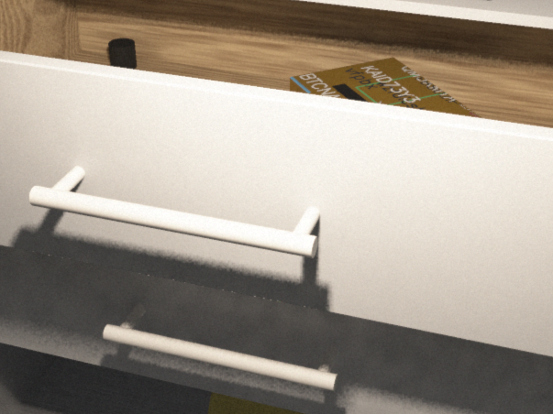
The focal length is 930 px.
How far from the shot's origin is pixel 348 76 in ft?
2.273

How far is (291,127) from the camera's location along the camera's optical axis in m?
0.462

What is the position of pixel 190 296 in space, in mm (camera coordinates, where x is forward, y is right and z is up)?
(615, -57, -59)

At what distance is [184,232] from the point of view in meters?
0.473

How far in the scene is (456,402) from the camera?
58.7 centimetres

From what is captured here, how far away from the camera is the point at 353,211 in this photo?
475 millimetres

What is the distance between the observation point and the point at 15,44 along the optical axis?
0.736m

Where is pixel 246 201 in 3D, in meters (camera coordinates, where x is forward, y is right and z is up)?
(0.495, -0.016, 0.003)

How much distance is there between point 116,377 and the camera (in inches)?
34.10

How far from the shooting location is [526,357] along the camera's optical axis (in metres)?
0.551

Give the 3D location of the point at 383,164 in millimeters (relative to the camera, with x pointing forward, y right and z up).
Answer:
(455, 53, 21)

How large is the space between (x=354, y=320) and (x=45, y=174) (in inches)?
8.17

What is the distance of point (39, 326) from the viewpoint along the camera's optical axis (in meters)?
0.679
